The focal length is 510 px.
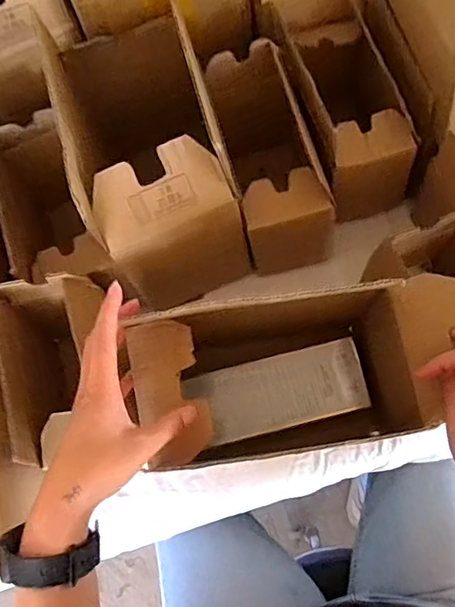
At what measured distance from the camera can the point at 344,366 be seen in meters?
0.53

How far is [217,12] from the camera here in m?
0.59

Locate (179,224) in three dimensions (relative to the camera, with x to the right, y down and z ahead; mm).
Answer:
(-44, -69, 494)

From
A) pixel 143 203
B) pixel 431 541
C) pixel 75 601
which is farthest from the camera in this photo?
pixel 431 541

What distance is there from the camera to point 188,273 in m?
0.62

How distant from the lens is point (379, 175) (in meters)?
0.56

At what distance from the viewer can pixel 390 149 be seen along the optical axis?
0.54 meters

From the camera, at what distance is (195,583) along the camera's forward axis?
0.58 meters

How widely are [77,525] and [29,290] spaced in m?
0.24

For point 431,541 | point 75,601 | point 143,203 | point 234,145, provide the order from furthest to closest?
point 234,145
point 431,541
point 143,203
point 75,601

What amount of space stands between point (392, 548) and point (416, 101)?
1.713 feet

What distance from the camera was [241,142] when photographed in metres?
0.73

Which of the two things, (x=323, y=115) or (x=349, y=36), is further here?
(x=349, y=36)

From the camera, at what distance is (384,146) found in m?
0.54

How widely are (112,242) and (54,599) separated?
302 millimetres

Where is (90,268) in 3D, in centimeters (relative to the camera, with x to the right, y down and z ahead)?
(-13.8, -3.1, 53.3)

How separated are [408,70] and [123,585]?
1.08 meters

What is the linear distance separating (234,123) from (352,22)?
183mm

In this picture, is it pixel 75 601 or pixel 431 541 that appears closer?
pixel 75 601

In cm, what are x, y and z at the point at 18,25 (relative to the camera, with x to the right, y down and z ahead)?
(-20.6, -26.9, 56.6)

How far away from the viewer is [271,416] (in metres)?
0.52

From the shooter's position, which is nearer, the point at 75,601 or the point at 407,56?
the point at 75,601

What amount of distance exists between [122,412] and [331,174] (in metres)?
0.35
